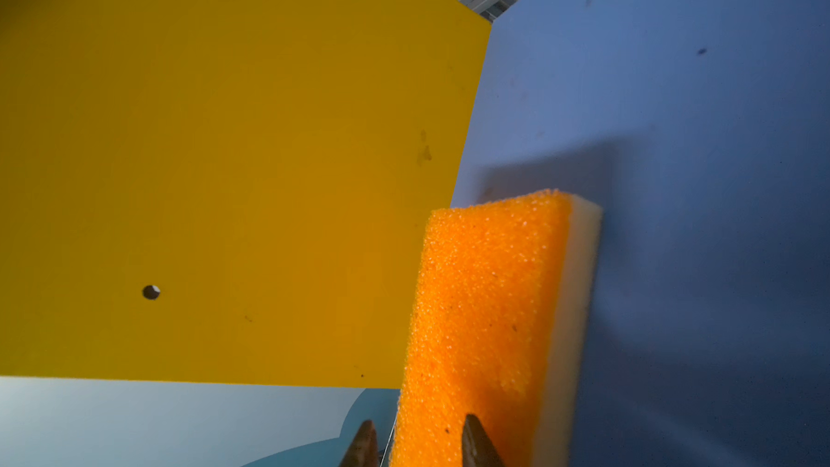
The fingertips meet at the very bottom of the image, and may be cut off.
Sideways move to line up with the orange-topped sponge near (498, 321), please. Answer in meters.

right: 0.028

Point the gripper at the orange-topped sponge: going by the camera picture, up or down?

up

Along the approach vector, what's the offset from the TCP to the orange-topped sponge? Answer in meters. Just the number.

0.017

